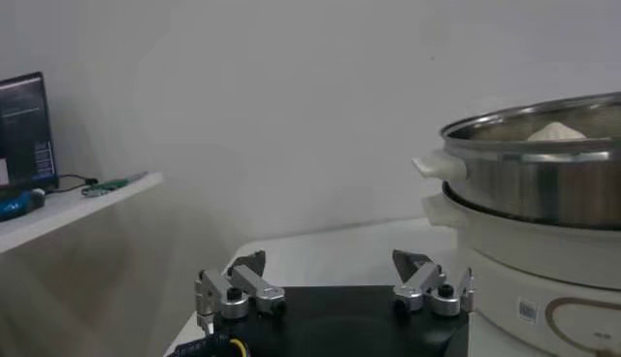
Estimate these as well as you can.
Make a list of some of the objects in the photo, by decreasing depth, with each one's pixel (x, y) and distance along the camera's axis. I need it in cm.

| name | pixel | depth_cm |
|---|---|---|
| stainless steel steamer pot | [486, 161] | 30.3 |
| white electric cooker | [531, 195] | 27.6 |

